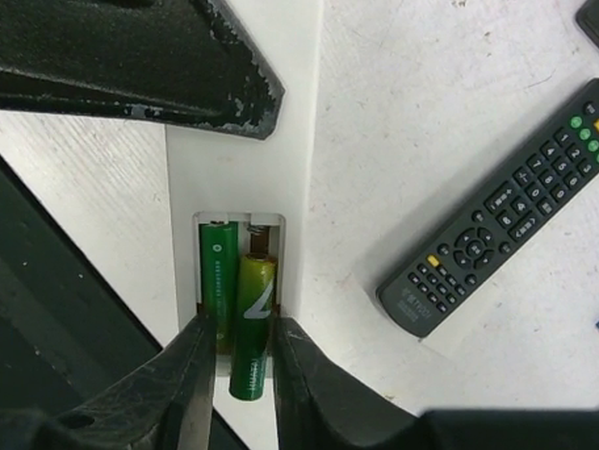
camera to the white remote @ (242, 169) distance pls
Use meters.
It's 0.12 meters away.
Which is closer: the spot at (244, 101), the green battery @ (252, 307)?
The spot at (244, 101) sits closer.
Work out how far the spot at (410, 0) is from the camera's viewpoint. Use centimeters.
That's 30 centimeters.
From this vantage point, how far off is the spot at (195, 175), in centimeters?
Its depth is about 12 centimeters.
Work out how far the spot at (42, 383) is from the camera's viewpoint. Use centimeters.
Maybe 33 centimeters.
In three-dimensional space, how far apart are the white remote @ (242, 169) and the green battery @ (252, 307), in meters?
They're about 0.04 meters apart.
